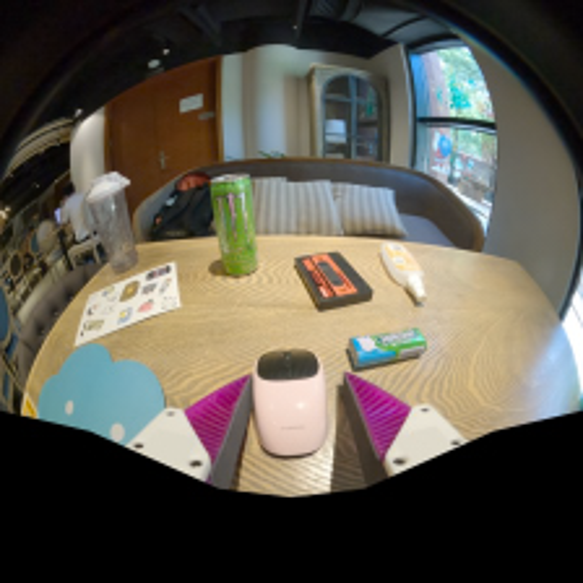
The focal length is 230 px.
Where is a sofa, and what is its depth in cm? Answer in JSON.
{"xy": [313, 170], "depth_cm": 120.2}
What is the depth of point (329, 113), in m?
1.800
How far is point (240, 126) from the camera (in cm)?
211.4
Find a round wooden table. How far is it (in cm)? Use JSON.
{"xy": [261, 326], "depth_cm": 26.5}
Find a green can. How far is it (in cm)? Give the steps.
Position in the image: (235, 225)
Edge pixels: (216, 226), (253, 223)
Span in pixels = √((253 - 216)² + (226 - 223)²) = 37 px
Real span ≈ 5.3 cm
Depth = focal length × real span / span in pixels = 230 × 5.3 / 37 = 32.9 cm
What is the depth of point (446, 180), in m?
1.412
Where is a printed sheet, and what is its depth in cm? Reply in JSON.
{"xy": [131, 300], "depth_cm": 30.7}
